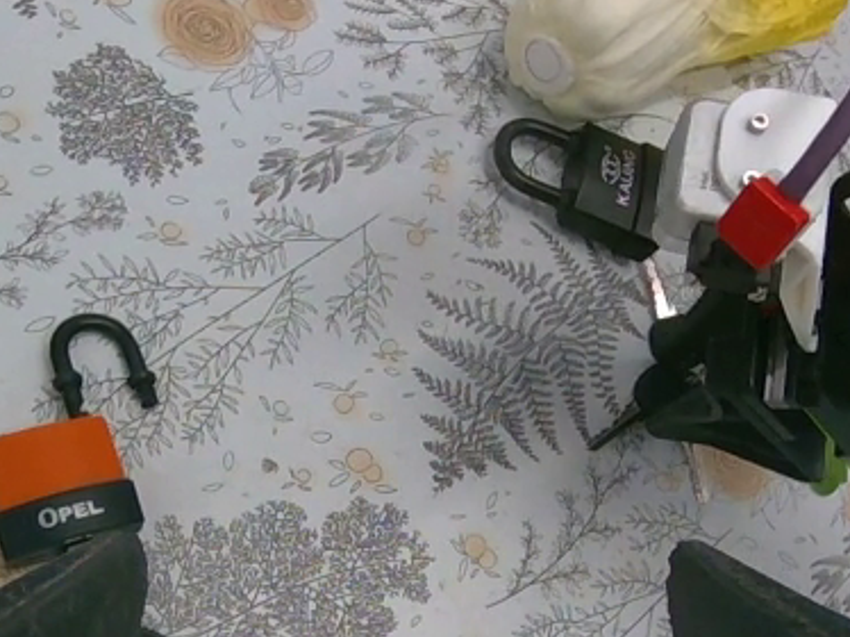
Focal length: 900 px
- Taking the black KAIJIN padlock seen at (x=603, y=201) as reference, does the orange OPEL padlock seen at (x=57, y=481) lie to the right or left of it in the picture?
- Left.
- If we drive the gripper forward 50 centimeters, do the fingertips stop short of the point where they'd be even with the black KAIJIN padlock seen at (x=603, y=201)? Answer yes or no.
- No.
- On screen, is the black KAIJIN padlock seen at (x=603, y=201) positioned down or up compared with the orange OPEL padlock seen at (x=57, y=481)?
- Up.
- Hey, if I nudge the gripper 20 centimeters forward, are the fingertips going to end up past the orange OPEL padlock seen at (x=57, y=481)? Answer yes or no.
- Yes.
